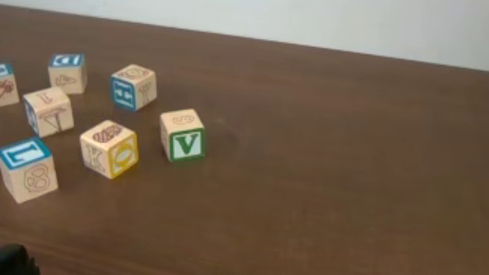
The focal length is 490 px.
Does the width of the pale block near <110, 142> exceed 2 cm? -> Yep
Along the viewing direction, how far away is the pale block near <110, 142>? Answer in cm. Tell me briefly. -> Approximately 37.1 cm.
